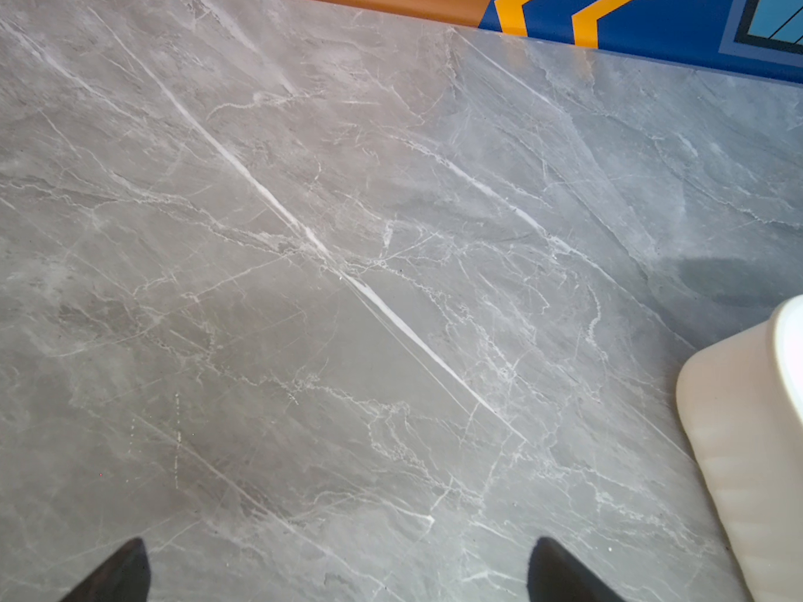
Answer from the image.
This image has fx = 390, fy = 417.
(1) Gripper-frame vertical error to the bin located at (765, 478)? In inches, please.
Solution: 2.3 down
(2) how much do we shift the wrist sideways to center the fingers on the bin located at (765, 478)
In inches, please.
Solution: 8.2 to the right
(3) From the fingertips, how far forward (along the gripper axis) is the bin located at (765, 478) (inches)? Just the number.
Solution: 3.3
